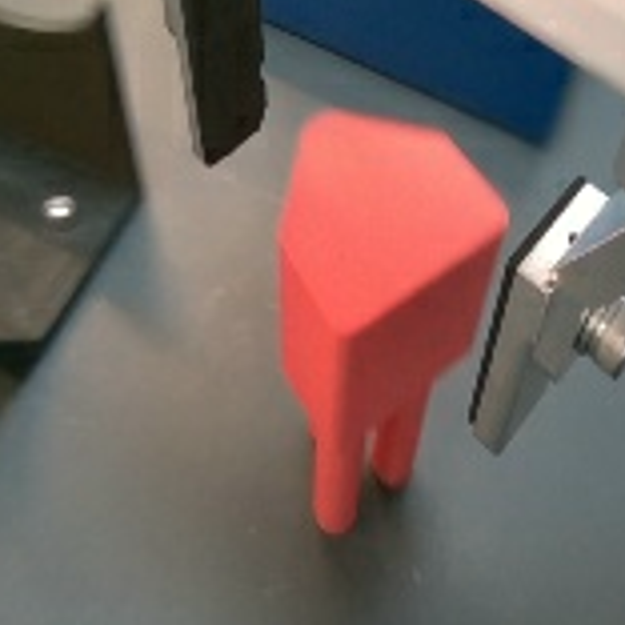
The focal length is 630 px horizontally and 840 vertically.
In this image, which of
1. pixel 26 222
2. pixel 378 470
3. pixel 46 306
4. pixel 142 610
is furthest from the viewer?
pixel 26 222

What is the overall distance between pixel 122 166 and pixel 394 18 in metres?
0.147

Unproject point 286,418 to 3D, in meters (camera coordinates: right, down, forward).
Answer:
(-0.010, 0.031, 0.241)

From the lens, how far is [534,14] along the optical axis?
7.7cm

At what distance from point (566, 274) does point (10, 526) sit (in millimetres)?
198

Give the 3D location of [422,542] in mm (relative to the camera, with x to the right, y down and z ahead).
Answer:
(39, 62, 218)

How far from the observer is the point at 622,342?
11.5 centimetres

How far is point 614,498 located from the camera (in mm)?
227

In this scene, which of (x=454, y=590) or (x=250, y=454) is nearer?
(x=454, y=590)

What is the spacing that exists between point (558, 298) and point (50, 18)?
0.342 meters

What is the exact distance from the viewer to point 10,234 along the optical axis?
27.6 centimetres

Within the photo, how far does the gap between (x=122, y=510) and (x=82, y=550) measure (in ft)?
0.055

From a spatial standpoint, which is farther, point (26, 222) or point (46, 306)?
point (26, 222)

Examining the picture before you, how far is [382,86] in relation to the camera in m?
0.340

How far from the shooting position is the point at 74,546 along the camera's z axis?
21.6 centimetres

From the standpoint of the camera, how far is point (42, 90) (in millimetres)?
276

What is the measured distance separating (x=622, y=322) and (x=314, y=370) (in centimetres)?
7.2

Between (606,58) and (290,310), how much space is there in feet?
0.318

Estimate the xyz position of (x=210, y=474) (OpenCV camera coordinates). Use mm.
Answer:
(-38, 45, 230)

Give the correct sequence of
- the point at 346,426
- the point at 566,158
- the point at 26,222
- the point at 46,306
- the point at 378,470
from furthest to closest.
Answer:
the point at 566,158, the point at 26,222, the point at 46,306, the point at 378,470, the point at 346,426

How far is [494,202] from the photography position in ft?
0.510

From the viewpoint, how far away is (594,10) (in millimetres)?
72

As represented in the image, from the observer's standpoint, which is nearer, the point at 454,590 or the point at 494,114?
the point at 454,590
